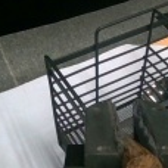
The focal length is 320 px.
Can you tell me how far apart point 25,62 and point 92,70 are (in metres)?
0.937

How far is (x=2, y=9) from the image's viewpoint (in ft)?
4.041

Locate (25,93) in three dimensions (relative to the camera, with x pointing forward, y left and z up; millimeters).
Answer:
(408, 73, -13)

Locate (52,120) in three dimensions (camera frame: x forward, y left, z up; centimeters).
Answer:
(37.8, 3.7, -4.3)

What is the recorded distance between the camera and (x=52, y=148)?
0.353 meters

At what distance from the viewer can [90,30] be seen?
1472 mm

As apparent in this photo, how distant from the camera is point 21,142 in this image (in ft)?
1.175

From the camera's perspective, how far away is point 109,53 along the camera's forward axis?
466 mm

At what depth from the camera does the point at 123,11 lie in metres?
1.544

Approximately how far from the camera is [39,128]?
370 millimetres

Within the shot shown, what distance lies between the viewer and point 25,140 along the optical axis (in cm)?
35.9

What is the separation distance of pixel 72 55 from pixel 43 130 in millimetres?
132

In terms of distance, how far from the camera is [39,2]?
1.276 metres

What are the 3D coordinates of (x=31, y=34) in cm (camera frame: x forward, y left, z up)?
(145.2, 23.0, 21.6)
